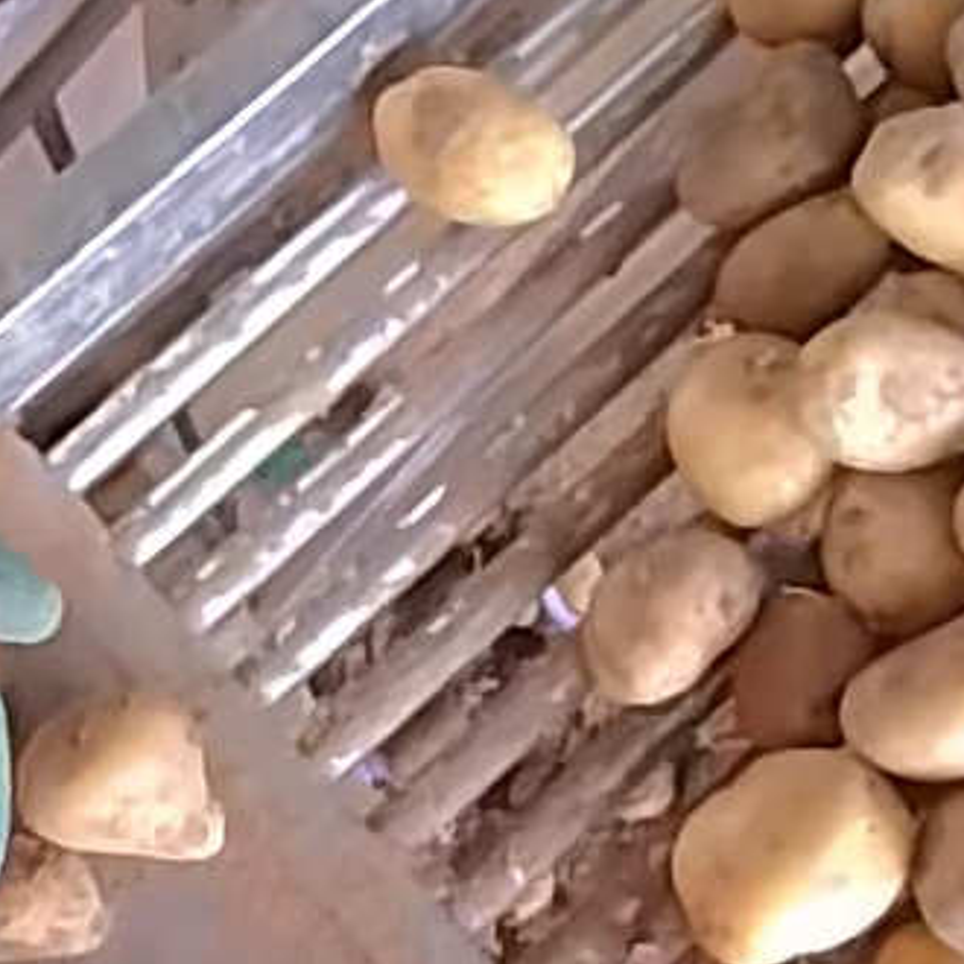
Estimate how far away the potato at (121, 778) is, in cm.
52.0
